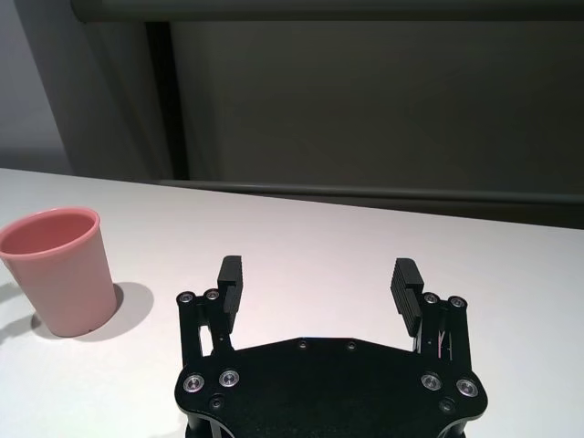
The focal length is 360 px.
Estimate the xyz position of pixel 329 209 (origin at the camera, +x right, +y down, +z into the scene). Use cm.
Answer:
(4.5, -1.7, 45.3)

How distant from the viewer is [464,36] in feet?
2.538

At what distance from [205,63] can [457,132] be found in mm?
635

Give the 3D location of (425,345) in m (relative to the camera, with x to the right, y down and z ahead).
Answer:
(0.048, 0.044, 0.130)

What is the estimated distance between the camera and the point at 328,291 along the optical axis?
0.324 meters

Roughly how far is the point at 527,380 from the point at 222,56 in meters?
0.844

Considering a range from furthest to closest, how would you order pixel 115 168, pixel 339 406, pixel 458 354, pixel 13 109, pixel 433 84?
pixel 433 84
pixel 115 168
pixel 13 109
pixel 458 354
pixel 339 406

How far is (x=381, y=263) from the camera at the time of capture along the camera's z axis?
0.360 metres

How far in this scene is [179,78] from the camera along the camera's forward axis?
901 millimetres

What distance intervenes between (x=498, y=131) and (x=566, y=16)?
32.8 centimetres

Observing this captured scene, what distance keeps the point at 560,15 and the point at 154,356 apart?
2.432 feet

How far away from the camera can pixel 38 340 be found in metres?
0.276

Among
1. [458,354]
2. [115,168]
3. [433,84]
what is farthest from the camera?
[433,84]

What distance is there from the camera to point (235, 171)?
0.990 metres

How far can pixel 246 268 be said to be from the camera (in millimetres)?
354

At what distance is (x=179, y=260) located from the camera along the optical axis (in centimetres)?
36.4

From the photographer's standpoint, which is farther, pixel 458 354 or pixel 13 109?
pixel 13 109

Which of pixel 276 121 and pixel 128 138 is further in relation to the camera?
pixel 276 121

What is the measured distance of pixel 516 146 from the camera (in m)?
0.883

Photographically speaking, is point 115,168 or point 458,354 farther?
point 115,168

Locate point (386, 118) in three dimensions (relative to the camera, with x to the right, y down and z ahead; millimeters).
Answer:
(226, -257, 878)

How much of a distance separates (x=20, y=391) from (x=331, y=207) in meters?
0.344

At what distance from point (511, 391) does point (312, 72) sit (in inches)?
30.19
